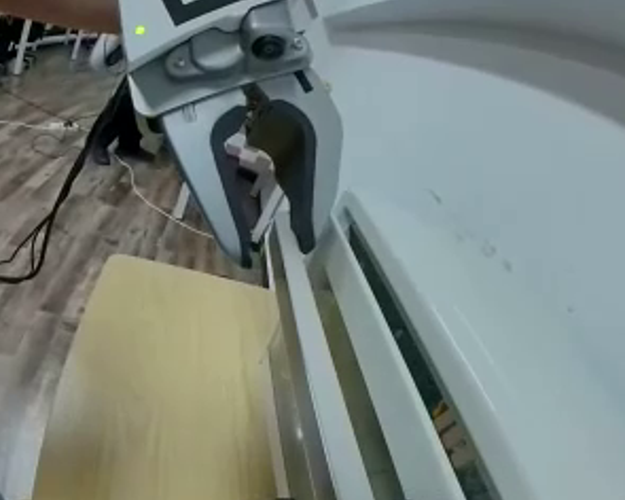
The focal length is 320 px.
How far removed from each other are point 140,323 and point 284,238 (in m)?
0.297

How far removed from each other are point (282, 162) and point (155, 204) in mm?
2108

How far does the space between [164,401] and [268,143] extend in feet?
0.946

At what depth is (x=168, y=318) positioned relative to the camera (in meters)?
0.429

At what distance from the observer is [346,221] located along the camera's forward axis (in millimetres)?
293

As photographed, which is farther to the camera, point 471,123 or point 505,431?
point 471,123

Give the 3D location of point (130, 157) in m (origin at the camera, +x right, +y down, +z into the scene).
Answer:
(-1.406, -0.773, 2.459)

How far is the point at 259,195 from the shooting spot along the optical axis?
2.824 metres

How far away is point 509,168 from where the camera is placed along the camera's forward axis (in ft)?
2.033

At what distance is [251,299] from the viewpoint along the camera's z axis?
1.770ft

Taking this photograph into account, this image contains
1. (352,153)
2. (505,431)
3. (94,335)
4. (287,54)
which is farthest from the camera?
(352,153)

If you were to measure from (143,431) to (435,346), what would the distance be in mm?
307

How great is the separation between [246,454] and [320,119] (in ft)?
1.074

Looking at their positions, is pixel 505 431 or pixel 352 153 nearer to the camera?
pixel 505 431

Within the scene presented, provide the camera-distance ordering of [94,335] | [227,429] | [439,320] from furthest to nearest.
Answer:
[94,335] → [227,429] → [439,320]

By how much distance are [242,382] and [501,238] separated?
0.532 meters

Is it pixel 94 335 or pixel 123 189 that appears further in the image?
pixel 123 189

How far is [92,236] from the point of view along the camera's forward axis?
62.19 inches

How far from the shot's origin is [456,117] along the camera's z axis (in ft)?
2.764

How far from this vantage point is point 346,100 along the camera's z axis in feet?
5.602

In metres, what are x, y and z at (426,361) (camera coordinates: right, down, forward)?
(0.060, 0.056, 0.152)

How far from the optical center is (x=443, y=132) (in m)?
0.868

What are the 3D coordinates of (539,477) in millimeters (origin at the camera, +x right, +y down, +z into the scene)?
(90, 84, 85)
